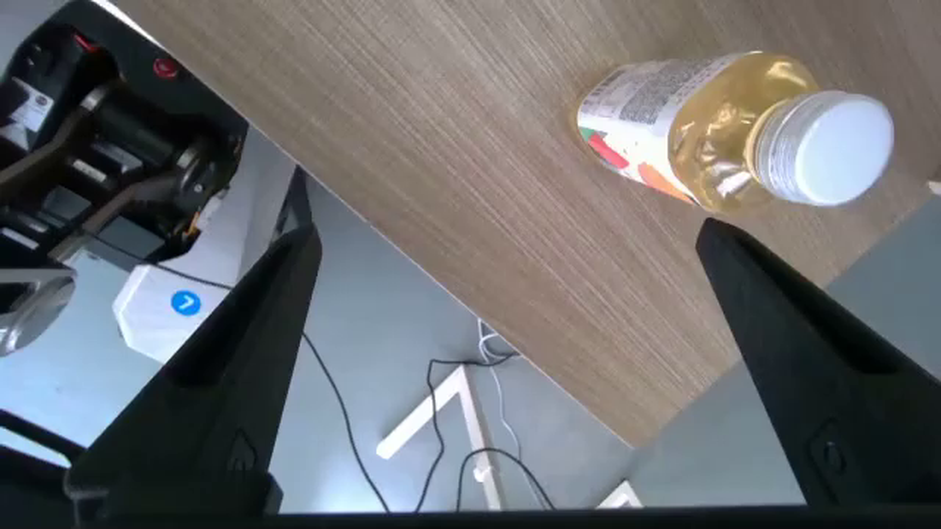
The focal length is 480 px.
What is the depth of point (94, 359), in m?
1.092
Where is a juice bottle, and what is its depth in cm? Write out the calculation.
Location: (706, 125)
Edge pixels: (731, 54), (739, 208)
Size in the image = √((739 − 731)² + (208 − 54)²) = 154 px
True size ≈ 6.6 cm
Distance = focal length × true size ÷ size in the image = 480 × 6.6 ÷ 154 = 20.6 cm
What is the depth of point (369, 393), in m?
1.279
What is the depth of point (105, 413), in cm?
113.6
